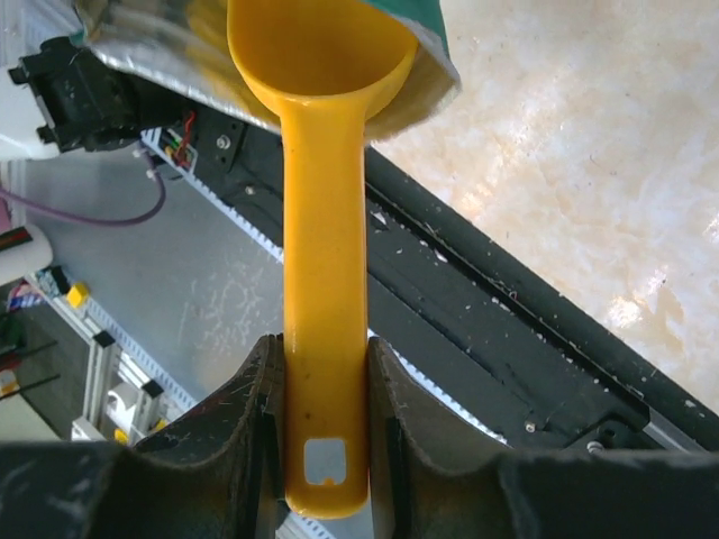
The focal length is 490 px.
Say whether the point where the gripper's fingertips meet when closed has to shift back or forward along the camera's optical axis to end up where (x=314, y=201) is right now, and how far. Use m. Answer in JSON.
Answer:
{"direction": "back", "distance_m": 0.020}

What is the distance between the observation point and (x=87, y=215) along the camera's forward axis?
683mm

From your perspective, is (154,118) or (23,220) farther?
(23,220)

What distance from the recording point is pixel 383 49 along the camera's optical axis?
14.0cm

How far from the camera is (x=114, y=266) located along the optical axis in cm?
69.8

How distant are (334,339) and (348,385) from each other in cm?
1.2

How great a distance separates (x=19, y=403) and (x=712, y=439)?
4.001 m

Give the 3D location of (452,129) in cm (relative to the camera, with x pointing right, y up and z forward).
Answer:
(7.1, 10.7, 37.4)

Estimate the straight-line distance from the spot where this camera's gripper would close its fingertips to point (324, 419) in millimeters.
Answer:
34

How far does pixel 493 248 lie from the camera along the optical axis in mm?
405

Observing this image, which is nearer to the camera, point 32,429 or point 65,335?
point 65,335

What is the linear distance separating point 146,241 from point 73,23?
0.265 m

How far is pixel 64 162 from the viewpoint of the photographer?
0.661 meters

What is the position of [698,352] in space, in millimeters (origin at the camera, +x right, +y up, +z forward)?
(241, -59, 349)

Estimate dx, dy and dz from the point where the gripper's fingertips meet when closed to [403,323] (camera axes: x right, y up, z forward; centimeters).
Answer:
(5.1, -3.0, 31.3)

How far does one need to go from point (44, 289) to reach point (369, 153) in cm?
68.2

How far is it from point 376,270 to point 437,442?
0.391 m

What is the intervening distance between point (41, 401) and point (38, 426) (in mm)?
196

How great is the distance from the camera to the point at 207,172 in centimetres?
51.8

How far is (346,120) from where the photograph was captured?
0.435ft

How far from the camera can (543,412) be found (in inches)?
16.84

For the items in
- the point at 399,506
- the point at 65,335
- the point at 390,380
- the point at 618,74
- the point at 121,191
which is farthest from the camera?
the point at 65,335

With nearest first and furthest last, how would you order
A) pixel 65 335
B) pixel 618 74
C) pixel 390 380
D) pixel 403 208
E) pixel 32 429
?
pixel 390 380
pixel 618 74
pixel 403 208
pixel 65 335
pixel 32 429

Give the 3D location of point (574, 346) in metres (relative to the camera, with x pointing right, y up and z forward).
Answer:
(0.175, -0.063, 0.401)

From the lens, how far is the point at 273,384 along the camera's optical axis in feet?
0.333

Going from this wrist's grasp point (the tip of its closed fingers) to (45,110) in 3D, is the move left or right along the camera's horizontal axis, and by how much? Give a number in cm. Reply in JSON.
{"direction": "left", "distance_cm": 23.5}

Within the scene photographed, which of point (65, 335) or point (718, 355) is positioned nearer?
point (718, 355)
